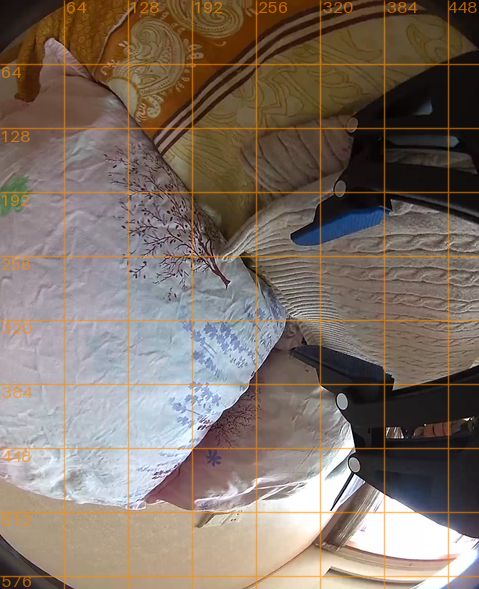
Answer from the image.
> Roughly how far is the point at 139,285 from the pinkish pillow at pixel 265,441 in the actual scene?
Around 10.3 inches, point to point.
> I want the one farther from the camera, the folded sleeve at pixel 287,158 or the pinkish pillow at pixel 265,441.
The pinkish pillow.
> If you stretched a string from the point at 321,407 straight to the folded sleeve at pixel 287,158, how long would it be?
About 13.0 inches.
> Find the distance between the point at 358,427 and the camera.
2.7 inches, roughly.
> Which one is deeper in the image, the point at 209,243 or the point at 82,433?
The farther one is the point at 209,243.
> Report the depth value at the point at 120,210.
4.6 inches or so.
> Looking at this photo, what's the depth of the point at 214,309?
Somewhere near 7.0 inches.
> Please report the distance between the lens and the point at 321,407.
Roughly 11.9 inches from the viewpoint.
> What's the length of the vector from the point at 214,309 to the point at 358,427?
I'd say 5.3 inches.
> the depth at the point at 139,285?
It's roughly 5.0 inches from the lens.
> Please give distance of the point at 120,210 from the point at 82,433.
I get 5.6 inches.
